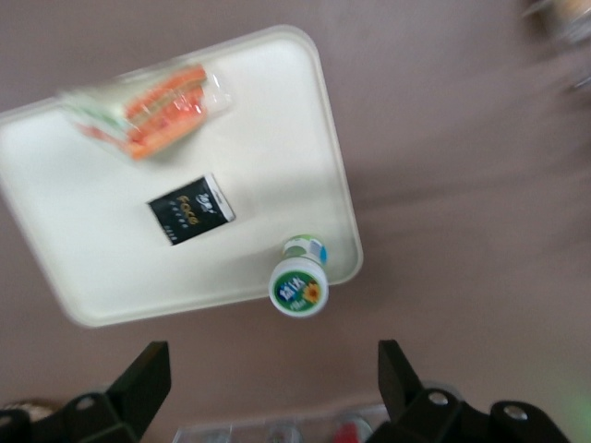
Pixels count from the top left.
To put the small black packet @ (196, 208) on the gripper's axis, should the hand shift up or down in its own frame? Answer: up
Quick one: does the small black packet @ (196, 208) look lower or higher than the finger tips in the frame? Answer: higher
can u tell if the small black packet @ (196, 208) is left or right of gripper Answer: left
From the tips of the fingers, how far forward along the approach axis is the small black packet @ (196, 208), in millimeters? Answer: 218
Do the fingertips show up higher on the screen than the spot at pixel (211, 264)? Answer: no
